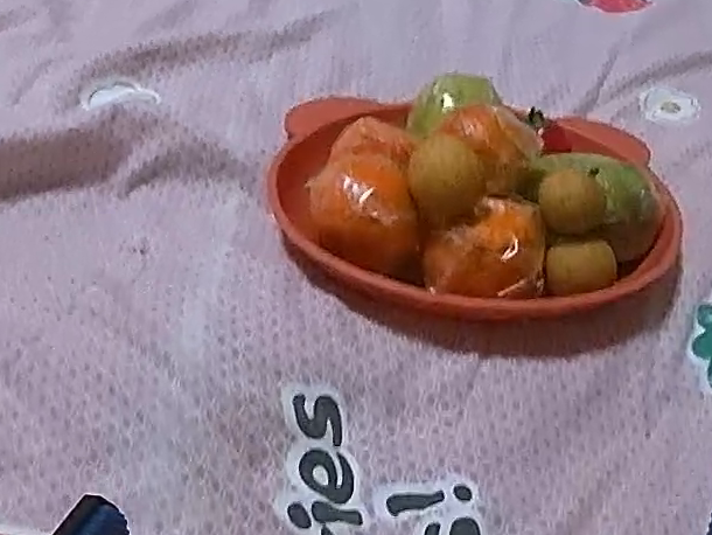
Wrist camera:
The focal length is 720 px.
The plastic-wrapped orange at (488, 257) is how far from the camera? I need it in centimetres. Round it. Around 23 centimetres.
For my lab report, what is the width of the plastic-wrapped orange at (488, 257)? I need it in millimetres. Probably around 40 millimetres.
